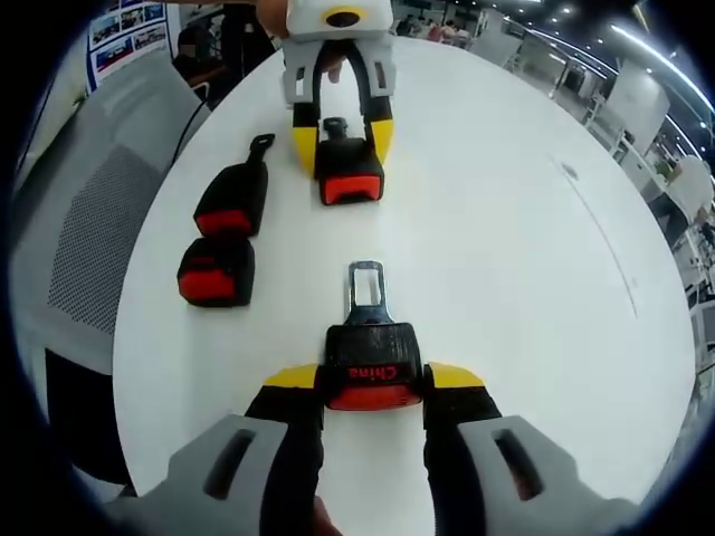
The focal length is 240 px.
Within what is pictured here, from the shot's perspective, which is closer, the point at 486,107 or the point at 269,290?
the point at 269,290

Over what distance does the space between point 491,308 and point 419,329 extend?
6.2 centimetres

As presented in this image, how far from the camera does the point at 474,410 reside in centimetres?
6.6

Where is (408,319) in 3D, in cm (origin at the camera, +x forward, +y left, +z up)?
(15.3, -3.0, -3.5)

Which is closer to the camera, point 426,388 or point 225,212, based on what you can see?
point 426,388

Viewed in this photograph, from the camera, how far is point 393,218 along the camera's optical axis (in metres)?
0.197

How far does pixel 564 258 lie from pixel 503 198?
4.04 inches

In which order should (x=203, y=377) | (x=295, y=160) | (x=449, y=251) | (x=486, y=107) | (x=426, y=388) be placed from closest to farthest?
(x=426, y=388), (x=203, y=377), (x=449, y=251), (x=295, y=160), (x=486, y=107)

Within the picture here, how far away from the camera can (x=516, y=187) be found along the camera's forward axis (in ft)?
0.796

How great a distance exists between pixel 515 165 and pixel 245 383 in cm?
38.7

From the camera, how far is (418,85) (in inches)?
13.86

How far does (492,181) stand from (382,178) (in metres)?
0.153

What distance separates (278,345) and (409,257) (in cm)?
11.3

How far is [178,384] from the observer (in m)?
0.112

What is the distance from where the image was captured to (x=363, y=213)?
0.196 m

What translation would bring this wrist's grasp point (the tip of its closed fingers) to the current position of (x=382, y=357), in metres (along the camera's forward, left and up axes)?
(-0.009, -0.006, 0.015)

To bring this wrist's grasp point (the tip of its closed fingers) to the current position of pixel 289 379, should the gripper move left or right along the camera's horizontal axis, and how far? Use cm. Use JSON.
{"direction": "left", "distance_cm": 3.6}

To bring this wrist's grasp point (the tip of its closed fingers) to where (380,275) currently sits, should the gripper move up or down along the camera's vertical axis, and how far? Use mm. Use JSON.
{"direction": "up", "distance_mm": 56}

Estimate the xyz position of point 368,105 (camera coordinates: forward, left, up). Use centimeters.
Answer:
(17.5, -0.4, 14.3)

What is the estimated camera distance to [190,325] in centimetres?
13.5

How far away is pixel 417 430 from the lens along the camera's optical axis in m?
0.116

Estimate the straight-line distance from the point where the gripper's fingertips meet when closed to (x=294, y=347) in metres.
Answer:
0.050

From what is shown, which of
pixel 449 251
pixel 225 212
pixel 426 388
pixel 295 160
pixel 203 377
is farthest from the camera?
pixel 295 160

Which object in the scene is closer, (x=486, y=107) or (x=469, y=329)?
(x=469, y=329)

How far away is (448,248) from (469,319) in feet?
0.202

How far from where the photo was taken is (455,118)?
0.296 meters

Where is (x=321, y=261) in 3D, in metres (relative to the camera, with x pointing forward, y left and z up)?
(0.170, 0.031, 0.004)
